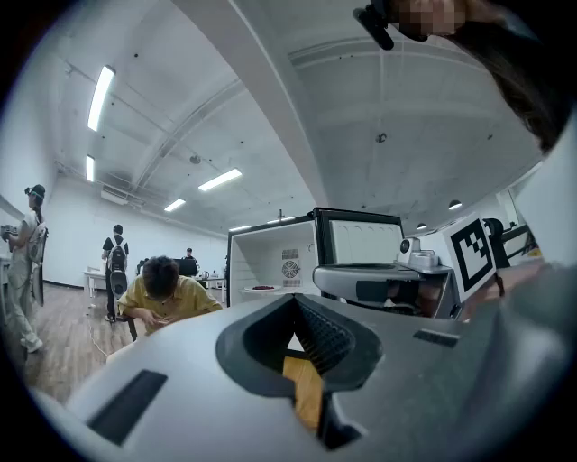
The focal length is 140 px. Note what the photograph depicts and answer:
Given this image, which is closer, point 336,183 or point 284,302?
point 284,302

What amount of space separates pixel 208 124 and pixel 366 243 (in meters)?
3.116

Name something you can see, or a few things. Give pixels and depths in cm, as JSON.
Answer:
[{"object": "plate", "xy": [263, 289], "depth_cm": 51.2}]

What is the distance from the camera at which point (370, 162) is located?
9.005ft

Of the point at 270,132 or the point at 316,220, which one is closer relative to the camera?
the point at 316,220

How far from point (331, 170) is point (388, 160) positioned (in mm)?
1402

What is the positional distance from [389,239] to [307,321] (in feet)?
1.591

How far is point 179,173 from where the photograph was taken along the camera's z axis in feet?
9.705

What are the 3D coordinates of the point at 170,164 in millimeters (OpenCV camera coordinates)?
(-2998, -1617, 2585)

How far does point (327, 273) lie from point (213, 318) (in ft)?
0.342

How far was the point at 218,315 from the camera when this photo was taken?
68 millimetres

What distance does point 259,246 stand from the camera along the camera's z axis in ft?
2.306

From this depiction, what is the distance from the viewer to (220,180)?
8.417 ft

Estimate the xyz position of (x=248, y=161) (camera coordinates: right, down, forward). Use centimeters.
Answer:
(-103.1, -168.7, 310.2)

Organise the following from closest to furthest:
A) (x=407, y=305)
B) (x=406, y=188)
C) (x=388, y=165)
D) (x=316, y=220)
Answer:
(x=407, y=305), (x=316, y=220), (x=388, y=165), (x=406, y=188)

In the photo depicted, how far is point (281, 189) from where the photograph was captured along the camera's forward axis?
4.276 metres

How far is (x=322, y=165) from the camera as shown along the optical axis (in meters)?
2.952

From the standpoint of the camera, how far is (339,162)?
2.855 m
